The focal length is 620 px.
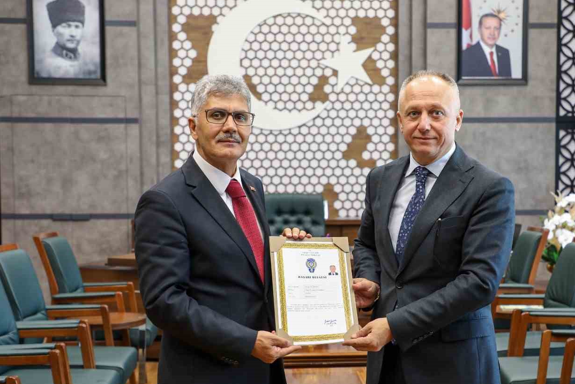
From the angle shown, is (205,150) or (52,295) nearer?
(205,150)

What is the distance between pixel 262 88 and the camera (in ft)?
20.9

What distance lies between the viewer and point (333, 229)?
20.0ft

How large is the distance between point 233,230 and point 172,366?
0.40 m

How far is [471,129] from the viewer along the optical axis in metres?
6.23

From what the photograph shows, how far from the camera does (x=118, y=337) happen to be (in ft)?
13.3

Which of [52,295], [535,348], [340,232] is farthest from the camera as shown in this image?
[340,232]

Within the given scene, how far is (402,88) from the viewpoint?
190 cm

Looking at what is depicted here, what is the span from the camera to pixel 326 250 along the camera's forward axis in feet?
6.24

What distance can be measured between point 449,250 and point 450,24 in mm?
4905

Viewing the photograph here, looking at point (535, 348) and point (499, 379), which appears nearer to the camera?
point (499, 379)

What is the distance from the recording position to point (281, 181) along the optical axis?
6.39 meters

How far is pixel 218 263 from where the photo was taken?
64.9 inches

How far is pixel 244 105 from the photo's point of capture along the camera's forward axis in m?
1.74

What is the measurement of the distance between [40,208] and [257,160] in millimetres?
2181

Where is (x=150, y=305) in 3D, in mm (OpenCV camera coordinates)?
(-352, 292, 1602)

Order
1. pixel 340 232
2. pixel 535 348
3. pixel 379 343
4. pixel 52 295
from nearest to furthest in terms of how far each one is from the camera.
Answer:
pixel 379 343
pixel 535 348
pixel 52 295
pixel 340 232

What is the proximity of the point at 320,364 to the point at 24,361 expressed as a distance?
1.42 meters

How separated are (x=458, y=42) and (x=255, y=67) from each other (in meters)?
2.05

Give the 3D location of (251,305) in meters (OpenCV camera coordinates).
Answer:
(-0.10, 0.31, 1.70)

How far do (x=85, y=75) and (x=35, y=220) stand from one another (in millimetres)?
1506

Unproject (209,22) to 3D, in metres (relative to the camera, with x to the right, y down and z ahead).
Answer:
(-0.78, -1.70, 6.33)

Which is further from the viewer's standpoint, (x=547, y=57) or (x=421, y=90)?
(x=547, y=57)
